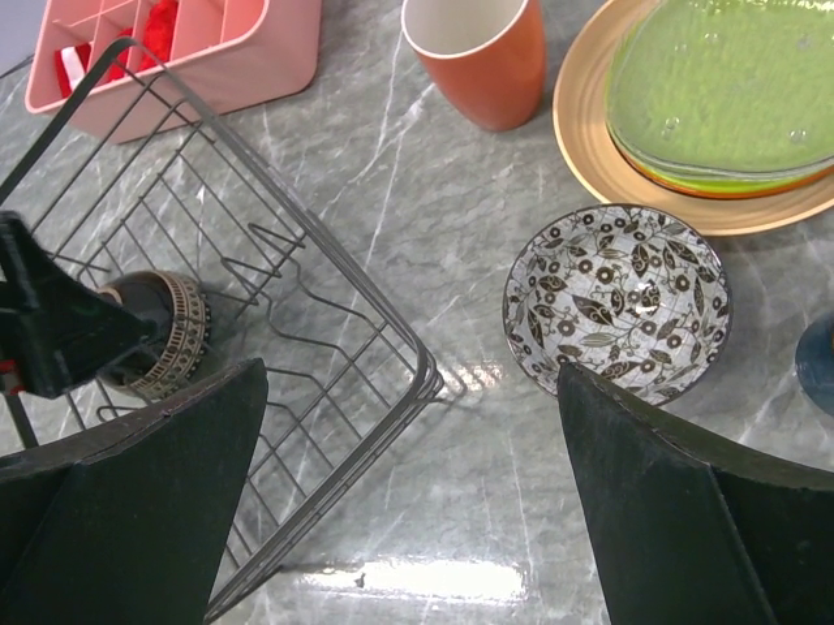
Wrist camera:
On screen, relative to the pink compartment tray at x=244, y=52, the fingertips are lower.
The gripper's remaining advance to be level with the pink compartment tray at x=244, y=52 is 13.8 inches.
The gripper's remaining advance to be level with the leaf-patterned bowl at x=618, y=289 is 5.3 inches.
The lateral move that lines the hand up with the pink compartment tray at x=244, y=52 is 5.9 inches to the left.
